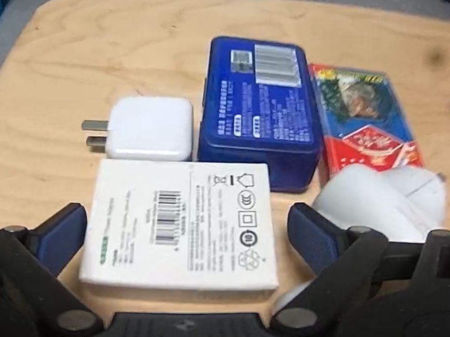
Moving the blue box at (x=260, y=108) horizontally to reach the red card pack at (x=366, y=128): right or left? right
in this photo, which way does the red card pack at (x=366, y=128) have to slide to end up at the white charger plug at (x=152, y=128): right or left? left
Is the width of the blue box at (x=260, y=108) under 3 centimeters? no
